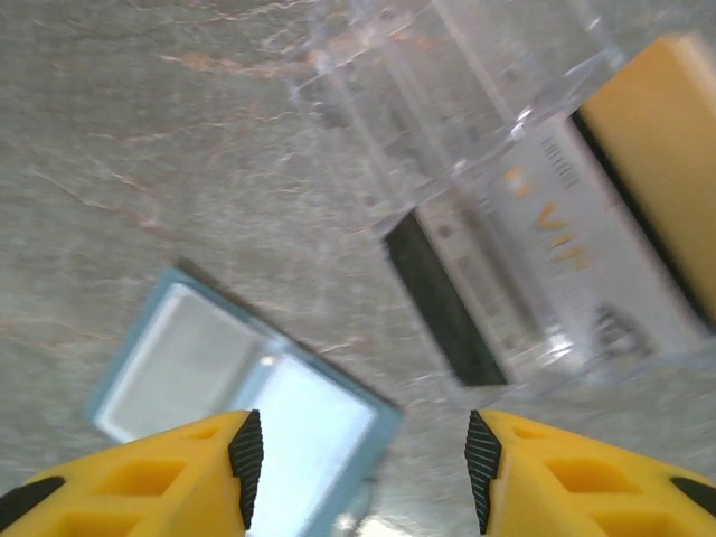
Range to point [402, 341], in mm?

237 millimetres.

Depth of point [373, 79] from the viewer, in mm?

246 millimetres.

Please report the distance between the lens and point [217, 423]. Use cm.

8.2 centimetres.

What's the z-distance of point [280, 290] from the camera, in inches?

9.8 inches.

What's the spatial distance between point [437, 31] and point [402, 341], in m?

0.173 metres.

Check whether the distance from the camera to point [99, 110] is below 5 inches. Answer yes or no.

No.

